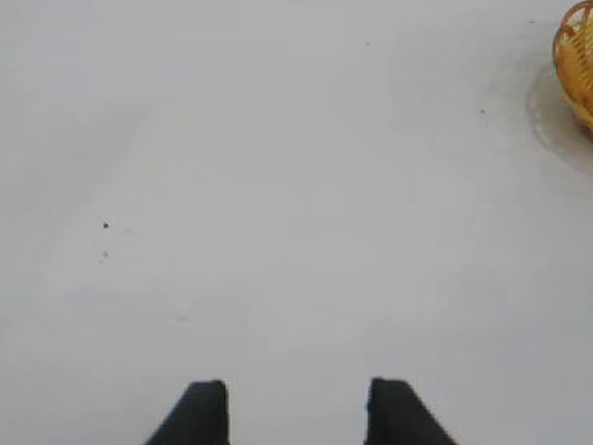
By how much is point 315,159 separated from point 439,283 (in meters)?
0.11

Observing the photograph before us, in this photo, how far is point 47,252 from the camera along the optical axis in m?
0.43

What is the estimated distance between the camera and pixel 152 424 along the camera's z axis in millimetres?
369

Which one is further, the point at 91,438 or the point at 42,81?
the point at 42,81

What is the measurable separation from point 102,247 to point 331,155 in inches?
5.57

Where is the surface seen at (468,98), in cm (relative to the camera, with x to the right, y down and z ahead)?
(10.6, -7.7, 49.7)

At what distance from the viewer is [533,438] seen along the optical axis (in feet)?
1.18

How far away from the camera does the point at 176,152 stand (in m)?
0.48

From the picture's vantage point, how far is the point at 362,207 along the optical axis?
1.462 ft

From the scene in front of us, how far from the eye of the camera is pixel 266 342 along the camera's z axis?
393 millimetres

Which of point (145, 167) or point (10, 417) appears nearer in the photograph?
point (10, 417)

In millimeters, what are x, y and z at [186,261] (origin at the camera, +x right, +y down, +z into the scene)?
(-59, 21, 426)

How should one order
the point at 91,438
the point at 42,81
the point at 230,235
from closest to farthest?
1. the point at 91,438
2. the point at 230,235
3. the point at 42,81

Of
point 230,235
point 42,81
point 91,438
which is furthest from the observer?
point 42,81

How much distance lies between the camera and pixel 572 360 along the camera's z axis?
1.251ft

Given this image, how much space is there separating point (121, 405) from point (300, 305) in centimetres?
10.1

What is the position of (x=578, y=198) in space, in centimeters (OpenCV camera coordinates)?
(15.6, -1.3, 44.4)

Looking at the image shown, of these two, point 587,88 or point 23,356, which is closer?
point 23,356

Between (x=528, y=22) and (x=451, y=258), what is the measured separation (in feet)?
0.68

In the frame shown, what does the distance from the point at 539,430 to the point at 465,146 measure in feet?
0.59

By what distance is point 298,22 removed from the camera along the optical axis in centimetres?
54.9

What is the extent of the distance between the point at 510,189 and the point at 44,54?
31.5cm

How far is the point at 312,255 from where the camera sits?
0.43 m
